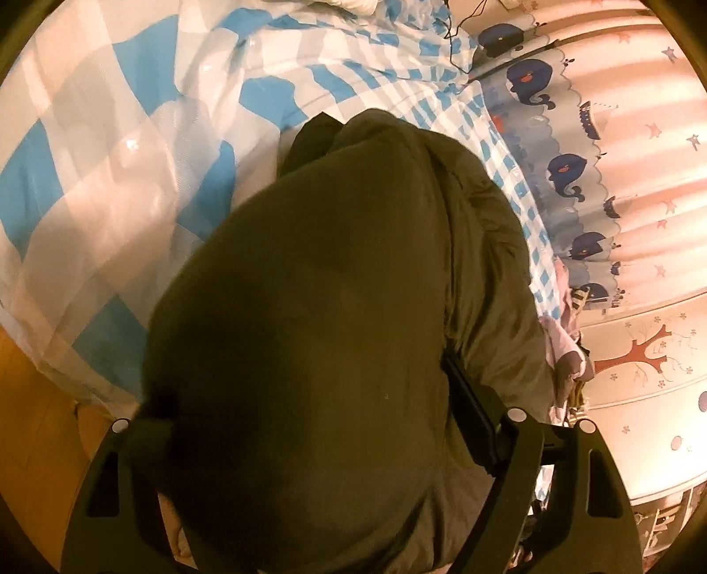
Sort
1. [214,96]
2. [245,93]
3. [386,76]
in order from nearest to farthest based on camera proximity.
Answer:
[214,96]
[245,93]
[386,76]

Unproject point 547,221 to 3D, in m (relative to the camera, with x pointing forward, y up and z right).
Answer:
(1.020, 0.316, 0.928)

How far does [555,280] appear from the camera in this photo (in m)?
0.904

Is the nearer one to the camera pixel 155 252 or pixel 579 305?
pixel 155 252

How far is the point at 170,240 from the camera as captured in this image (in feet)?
0.314

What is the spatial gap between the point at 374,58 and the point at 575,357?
0.979m

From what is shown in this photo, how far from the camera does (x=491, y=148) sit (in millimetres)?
675

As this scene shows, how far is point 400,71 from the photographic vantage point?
38.1cm

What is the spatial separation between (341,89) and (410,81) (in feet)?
1.012

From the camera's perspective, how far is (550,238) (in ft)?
3.433

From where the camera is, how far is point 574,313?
1059 millimetres

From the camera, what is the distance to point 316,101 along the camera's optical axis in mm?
189

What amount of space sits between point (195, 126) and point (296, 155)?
6.1 centimetres

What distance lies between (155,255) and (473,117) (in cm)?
84.6

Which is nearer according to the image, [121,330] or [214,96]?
[121,330]

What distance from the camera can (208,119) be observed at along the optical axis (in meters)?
0.104

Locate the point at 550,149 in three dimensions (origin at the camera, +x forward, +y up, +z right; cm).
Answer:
(79.7, 57.3, 82.7)

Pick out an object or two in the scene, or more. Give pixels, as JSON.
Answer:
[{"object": "large dark olive garment", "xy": [335, 309]}]
